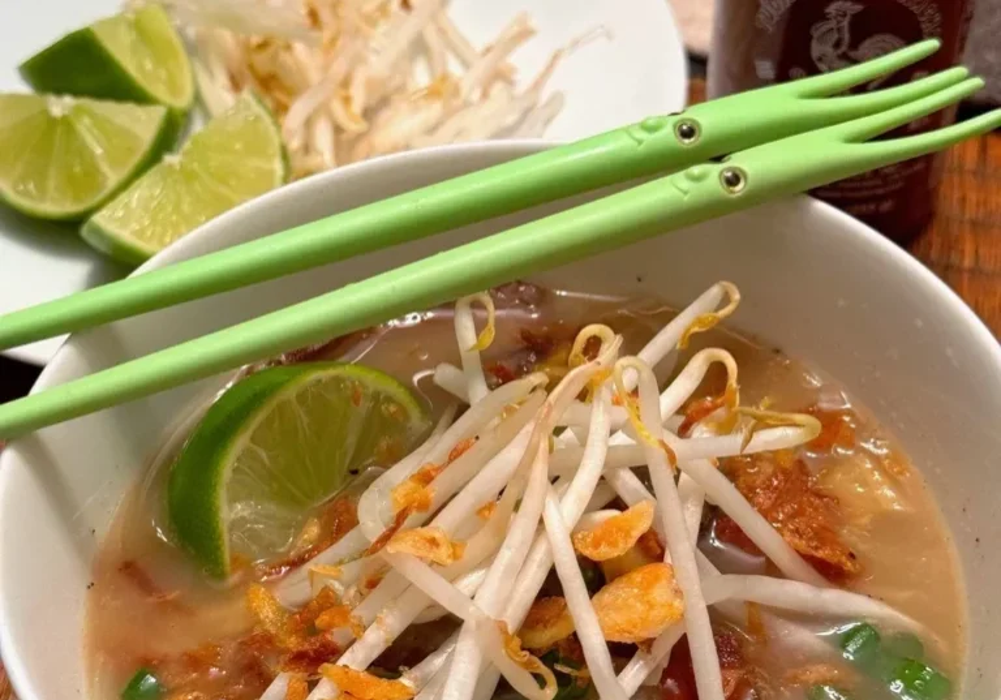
<question>Compute the depth of the sliced green onion @ (919, 682) in camera coordinates.
[A] 27 cm
[B] 177 cm
[C] 50 cm
[D] 94 cm</question>
<answer>A</answer>
